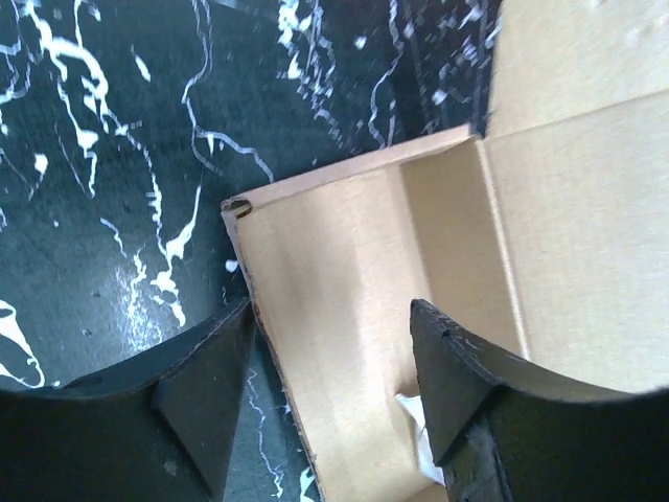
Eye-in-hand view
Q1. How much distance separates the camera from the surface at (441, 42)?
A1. 21.0 centimetres

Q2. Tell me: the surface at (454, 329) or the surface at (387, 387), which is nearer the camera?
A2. the surface at (454, 329)

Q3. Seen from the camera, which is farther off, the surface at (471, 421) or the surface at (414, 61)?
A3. the surface at (414, 61)

